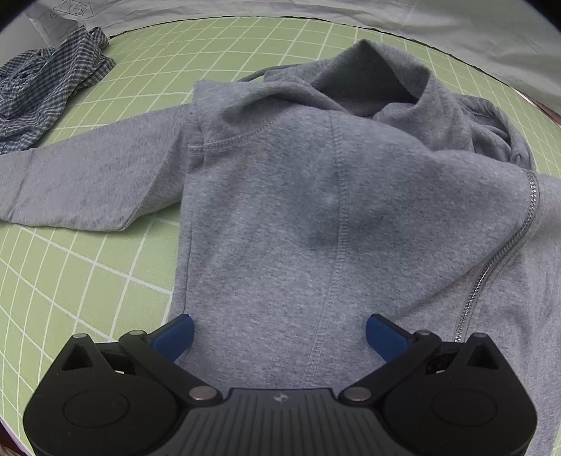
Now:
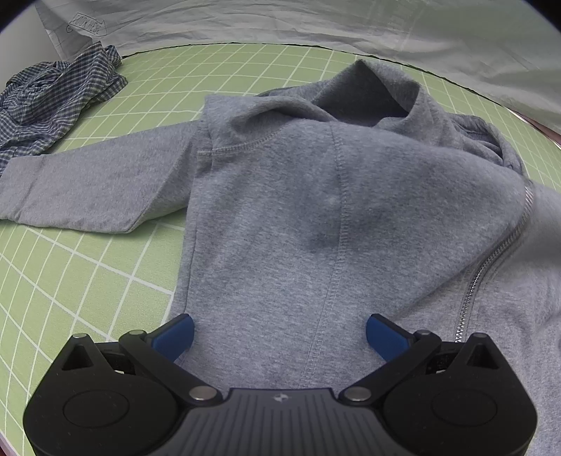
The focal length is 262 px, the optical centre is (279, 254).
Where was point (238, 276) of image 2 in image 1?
[237, 276]
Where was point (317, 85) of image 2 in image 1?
[317, 65]
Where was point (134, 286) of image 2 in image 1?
[131, 286]
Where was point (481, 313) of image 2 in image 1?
[484, 312]
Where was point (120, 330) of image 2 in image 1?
[120, 330]
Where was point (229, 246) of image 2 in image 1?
[226, 245]
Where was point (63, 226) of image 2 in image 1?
[57, 224]
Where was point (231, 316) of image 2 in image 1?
[231, 318]
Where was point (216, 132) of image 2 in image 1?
[207, 125]
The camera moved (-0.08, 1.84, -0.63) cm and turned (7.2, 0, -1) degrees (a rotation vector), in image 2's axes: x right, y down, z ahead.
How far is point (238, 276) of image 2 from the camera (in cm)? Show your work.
Same point in image 1: (237, 276)
Lens distortion: small
Corrected for the turn = (237, 276) rotated by (-7.2, 0, 1) degrees = (236, 309)
Disparity in y = 309 - 276 = 33 px
Pixels from centre = 309 - 254 = 55 px
Depth = (focal length * move down - pixels from centre * move ahead) / disparity = (262 * 1.84 - 55 * (-0.63)) / 33 = (482.08 - (-34.65)) / 33 = 516.73 / 33 = 15.7 cm
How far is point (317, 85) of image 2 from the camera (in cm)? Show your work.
Same point in image 1: (317, 65)
Lens distortion: too large to triangulate
Depth by eye ~ 18.4 cm
